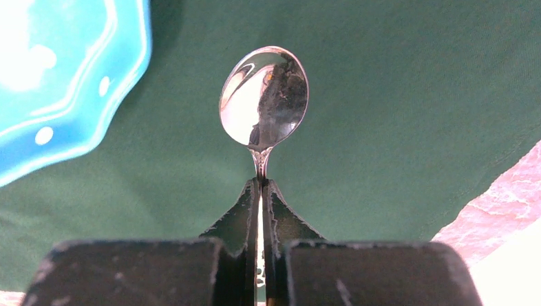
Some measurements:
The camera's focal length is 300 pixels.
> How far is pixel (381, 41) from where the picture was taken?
The camera sees pixel (381, 41) at a depth of 152 mm.
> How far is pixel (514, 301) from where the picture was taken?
The camera sees pixel (514, 301) at a depth of 359 mm.
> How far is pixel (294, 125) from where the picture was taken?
The camera sees pixel (294, 125) at a depth of 123 mm.
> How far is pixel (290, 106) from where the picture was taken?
The camera sees pixel (290, 106) at a depth of 119 mm.
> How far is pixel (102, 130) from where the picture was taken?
The camera sees pixel (102, 130) at a depth of 126 mm.
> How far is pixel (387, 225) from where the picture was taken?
The camera sees pixel (387, 225) at a depth of 259 mm.
